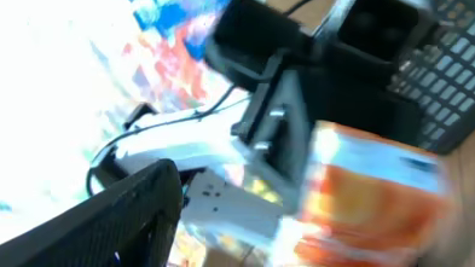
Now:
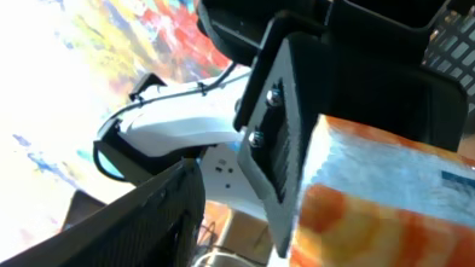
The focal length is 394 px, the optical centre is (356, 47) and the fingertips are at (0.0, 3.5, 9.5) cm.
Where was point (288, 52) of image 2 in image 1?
[294, 79]
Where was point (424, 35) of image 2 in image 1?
[394, 66]
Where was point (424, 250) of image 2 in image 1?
[394, 204]
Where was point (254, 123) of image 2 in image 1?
[261, 135]
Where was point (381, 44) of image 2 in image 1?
[357, 74]
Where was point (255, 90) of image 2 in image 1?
[262, 109]
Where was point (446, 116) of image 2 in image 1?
[408, 129]
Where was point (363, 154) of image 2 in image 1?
[355, 145]
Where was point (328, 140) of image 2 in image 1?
[334, 136]
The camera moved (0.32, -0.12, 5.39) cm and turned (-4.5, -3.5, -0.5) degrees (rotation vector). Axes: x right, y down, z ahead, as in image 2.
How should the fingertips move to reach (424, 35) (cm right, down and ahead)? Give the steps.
In image 1: (394, 66)
Lens distortion: small
Without the rotation = (394, 66) rotated by (4.5, 3.5, 0.5) degrees = (418, 35)
Parallax in x = 418 - 424 = -6 px, too small to triangulate
Depth by eye ≈ 17.4 cm
Right of the camera = (x - centre x) · depth / focal length = (424 - 356) · 17.4 / 394 = 3.0 cm
Down from the camera = (y - centre y) · depth / focal length = (35 - 47) · 17.4 / 394 = -0.5 cm
From the fingertips = (right, down, depth) - fingertips = (3.0, -0.5, 17.4) - (0.0, 3.5, 9.5) = (3.0, -4.0, 7.9) cm
Between the fingers? no
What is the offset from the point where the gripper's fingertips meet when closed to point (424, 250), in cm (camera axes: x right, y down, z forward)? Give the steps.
In image 1: (394, 204)
Lens distortion: small
Without the rotation = (394, 204) rotated by (4.5, 3.5, 0.5) degrees = (416, 171)
Parallax in y = 171 - 250 = -79 px
Pixels from centre = 171 - 47 = 124 px
Depth = (focal length · move down - pixels from centre · move ahead) / parallax = (394 · (-0.12) - 124 · 5.39) / (-79) = (-47.28 - 668.36) / (-79) = -715.64 / (-79) = 9.1 cm
Right of the camera = (x - centre x) · depth / focal length = (424 - 356) · 9.1 / 394 = 1.6 cm
Down from the camera = (y - centre y) · depth / focal length = (250 - 47) · 9.1 / 394 = 4.7 cm
From the fingertips = (right, down, depth) - fingertips = (1.6, 4.7, 9.1) - (0.0, 3.5, 9.5) = (1.6, 1.2, -0.4) cm
Between the fingers? yes
